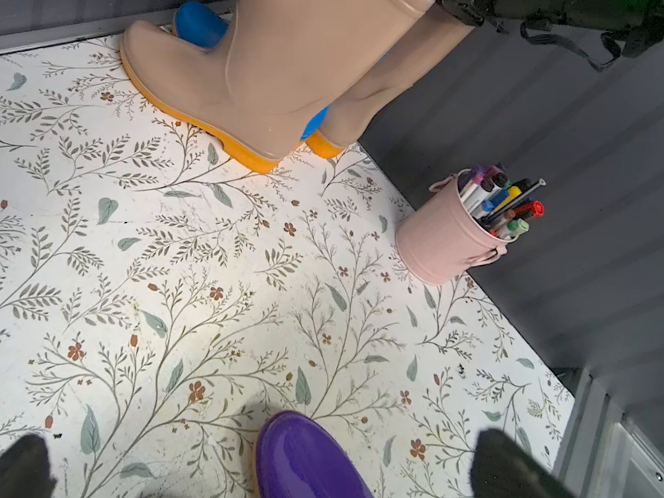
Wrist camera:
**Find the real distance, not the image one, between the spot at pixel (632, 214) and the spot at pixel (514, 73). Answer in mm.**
205 mm

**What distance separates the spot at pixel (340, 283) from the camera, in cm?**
55.1 cm

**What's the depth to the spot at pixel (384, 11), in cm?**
38.8 cm

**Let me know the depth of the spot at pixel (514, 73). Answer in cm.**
59.9 cm

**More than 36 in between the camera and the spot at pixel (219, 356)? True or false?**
false

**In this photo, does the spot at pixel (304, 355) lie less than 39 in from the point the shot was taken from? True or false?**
true

